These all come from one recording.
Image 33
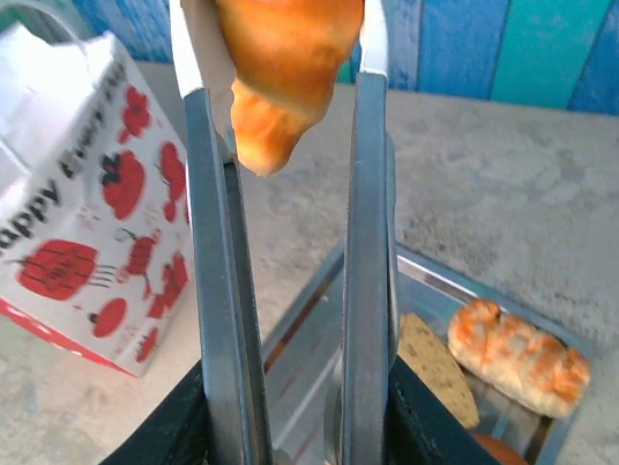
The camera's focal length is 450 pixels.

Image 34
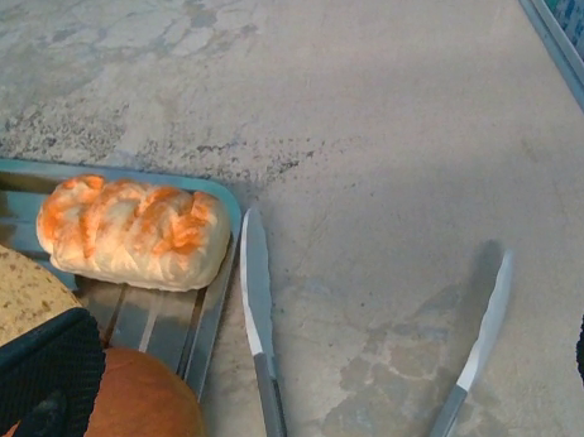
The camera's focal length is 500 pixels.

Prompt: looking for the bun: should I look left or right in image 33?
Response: right

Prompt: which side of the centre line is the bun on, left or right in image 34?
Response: left

